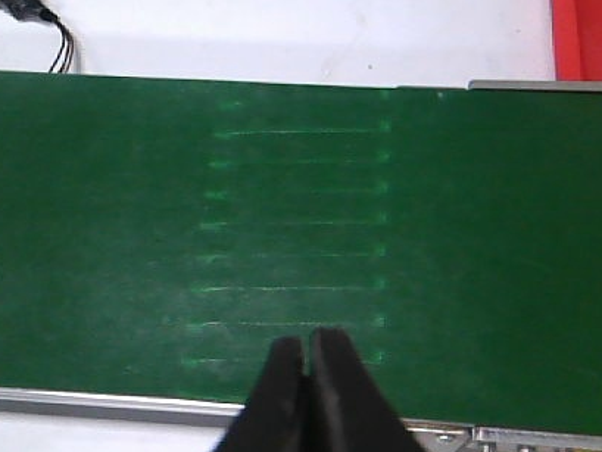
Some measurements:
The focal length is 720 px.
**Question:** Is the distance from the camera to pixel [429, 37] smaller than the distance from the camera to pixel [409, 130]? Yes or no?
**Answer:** no

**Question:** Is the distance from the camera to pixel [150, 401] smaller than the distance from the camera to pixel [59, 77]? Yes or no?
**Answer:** yes

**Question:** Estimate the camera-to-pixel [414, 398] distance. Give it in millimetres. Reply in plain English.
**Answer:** The depth is 276 mm.

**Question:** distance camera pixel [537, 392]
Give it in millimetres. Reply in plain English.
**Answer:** I'd say 273 mm.

